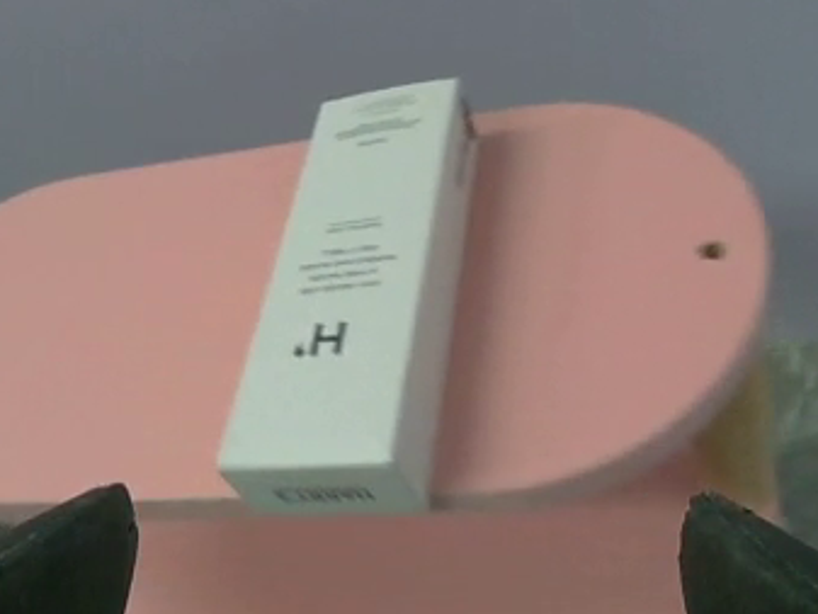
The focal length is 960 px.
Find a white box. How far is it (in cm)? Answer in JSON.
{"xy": [331, 430], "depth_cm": 27.7}
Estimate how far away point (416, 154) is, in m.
0.34
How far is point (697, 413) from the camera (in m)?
0.29
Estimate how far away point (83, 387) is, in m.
0.37
